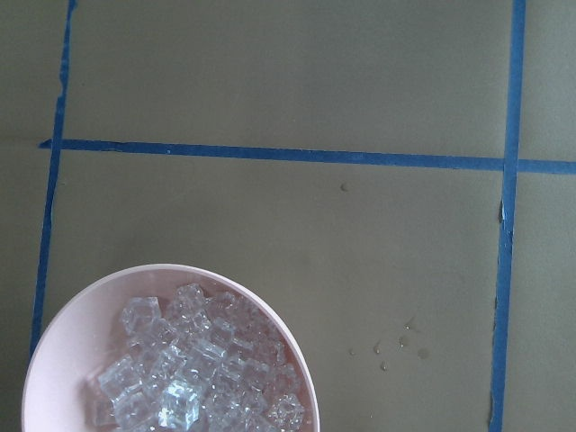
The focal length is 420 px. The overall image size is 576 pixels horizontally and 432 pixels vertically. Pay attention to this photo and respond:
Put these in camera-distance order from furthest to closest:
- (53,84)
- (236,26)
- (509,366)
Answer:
1. (53,84)
2. (236,26)
3. (509,366)

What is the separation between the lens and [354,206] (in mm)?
351

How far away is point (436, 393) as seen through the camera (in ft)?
1.093

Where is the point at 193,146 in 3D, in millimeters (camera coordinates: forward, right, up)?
(375, -86, 62)

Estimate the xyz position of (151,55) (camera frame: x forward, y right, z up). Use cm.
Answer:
(38.6, -12.7, 14.8)

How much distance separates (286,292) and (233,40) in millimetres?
228

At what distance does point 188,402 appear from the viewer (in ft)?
0.968

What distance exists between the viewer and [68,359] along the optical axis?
1.008 ft

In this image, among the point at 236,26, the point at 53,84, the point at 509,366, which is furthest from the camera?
the point at 53,84

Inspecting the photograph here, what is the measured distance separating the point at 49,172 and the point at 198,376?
243 mm

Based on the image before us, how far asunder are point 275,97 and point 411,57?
0.393ft

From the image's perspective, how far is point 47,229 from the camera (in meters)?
0.392

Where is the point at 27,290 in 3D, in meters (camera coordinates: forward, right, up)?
(0.392, -0.247, -0.071)

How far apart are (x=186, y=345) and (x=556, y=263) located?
0.968ft

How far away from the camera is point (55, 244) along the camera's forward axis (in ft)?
1.281

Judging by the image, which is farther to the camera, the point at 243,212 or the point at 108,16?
the point at 108,16

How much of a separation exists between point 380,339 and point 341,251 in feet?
0.257

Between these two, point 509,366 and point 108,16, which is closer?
point 509,366

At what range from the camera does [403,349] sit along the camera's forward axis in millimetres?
339

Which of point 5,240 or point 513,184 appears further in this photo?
point 5,240

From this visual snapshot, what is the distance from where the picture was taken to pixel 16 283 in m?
0.394

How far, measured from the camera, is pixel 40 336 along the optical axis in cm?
38.8

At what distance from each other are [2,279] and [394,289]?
14.38 inches
